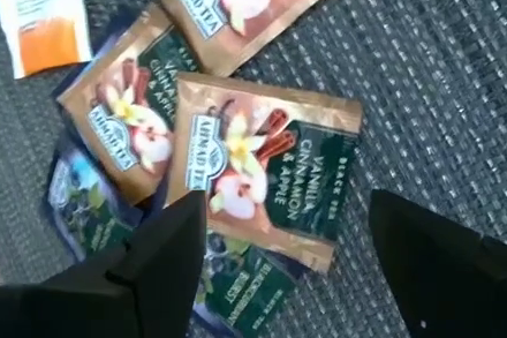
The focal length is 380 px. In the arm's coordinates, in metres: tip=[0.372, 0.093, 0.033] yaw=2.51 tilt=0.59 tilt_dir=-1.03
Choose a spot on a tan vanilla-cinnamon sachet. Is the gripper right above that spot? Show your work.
Tan vanilla-cinnamon sachet: at (270, 167)
Going straight down, the gripper lands at: (338, 178)
Offset right in the picture ≈ -0.028 m
Offset up in the picture ≈ 0.001 m
Picture right, in the arm's axes = (cos(yaw), sin(yaw)) = (cos(2.51), sin(2.51)) = (-0.807, 0.590)
Picture up, in the arm's axes = (-sin(yaw), cos(yaw)) = (-0.590, -0.807)
Move = offset right · picture right + offset up · picture up = -0.028 · (-0.807, 0.590) + 0.001 · (-0.590, -0.807) = (0.022, -0.017) m
Goal = tip + move = (0.372, 0.093) + (0.022, -0.017) = (0.394, 0.076) m
Length of the move = √(0.022² + (-0.017)²) = 0.028 m
Lined up (within 0.02 m)? 0.028 ≥ 0.02, so no
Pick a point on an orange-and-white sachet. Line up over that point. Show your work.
Orange-and-white sachet: at (35, 1)
Going straight down, the gripper lands at: (338, 178)
Offset right in the picture ≈ -0.171 m
Offset up in the picture ≈ 0.080 m
Picture right, in the arm's axes = (cos(yaw), sin(yaw)) = (cos(2.51), sin(2.51)) = (-0.807, 0.590)
Picture up, in the arm's axes = (-sin(yaw), cos(yaw)) = (-0.590, -0.807)
Move = offset right · picture right + offset up · picture up = -0.171 · (-0.807, 0.590) + 0.080 · (-0.590, -0.807) = (0.091, -0.165) m
Goal = tip + move = (0.372, 0.093) + (0.091, -0.165) = (0.463, -0.072) m
Length of the move = √(0.091² + (-0.165)²) = 0.188 m
Lined up to begin with (within 0.02 m)? 0.188 ≥ 0.02, so no
